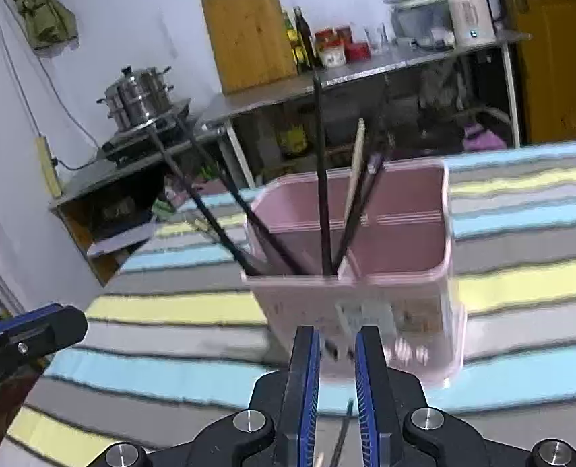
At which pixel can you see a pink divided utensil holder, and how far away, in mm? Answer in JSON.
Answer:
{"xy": [370, 296], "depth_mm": 256}

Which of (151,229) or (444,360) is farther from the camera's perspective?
(151,229)

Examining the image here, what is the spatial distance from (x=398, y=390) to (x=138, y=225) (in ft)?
5.14

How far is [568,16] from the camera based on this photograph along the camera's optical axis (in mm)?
1201

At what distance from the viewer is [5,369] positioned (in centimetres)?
14.0

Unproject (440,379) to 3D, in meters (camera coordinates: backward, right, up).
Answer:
(-0.283, 0.113, -0.111)

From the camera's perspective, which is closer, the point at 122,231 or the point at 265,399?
the point at 265,399

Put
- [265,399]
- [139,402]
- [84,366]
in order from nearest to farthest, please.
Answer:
[265,399] → [139,402] → [84,366]

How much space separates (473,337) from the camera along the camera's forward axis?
0.31 m

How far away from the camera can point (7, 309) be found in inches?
48.22

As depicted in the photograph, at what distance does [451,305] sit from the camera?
26.1 cm

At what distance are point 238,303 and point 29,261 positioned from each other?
3.792 feet

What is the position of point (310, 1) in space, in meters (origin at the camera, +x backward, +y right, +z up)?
(-1.522, 0.073, 0.957)

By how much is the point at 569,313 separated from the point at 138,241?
145.3cm

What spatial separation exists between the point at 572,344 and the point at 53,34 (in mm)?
1960

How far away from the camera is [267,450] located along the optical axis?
0.242 feet

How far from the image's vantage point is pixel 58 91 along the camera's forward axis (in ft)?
5.14

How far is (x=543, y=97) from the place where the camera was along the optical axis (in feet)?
4.50
